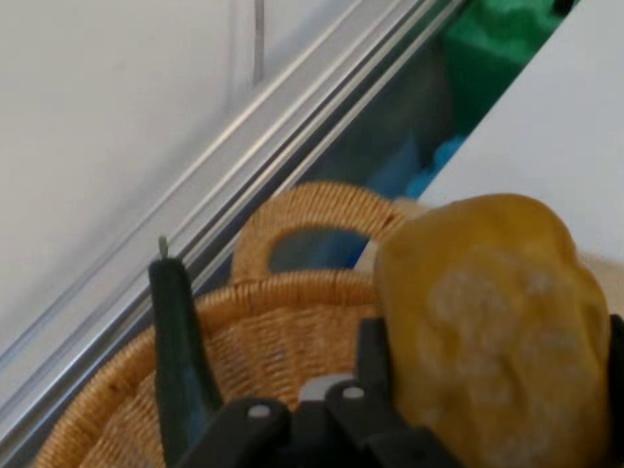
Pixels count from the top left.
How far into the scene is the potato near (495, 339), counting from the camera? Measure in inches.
6.1 inches
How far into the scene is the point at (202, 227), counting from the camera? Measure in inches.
23.1 inches
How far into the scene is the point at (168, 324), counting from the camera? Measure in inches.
15.2 inches
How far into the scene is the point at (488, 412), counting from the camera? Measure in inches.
6.0 inches
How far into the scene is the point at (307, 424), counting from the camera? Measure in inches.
5.4 inches
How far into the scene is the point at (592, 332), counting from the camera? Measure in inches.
6.3 inches
